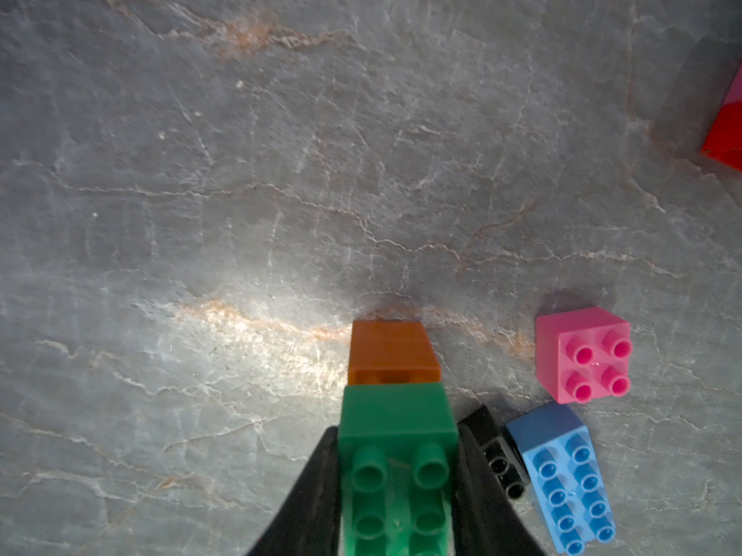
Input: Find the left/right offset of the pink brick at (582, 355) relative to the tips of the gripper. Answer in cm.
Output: Approximately 7.8 cm right.
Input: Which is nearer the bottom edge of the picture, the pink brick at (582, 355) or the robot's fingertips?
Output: The robot's fingertips are nearer the bottom of the picture than the pink brick at (582, 355).
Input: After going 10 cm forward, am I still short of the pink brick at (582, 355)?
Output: no
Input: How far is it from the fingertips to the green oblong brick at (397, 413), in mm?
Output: 16 mm.
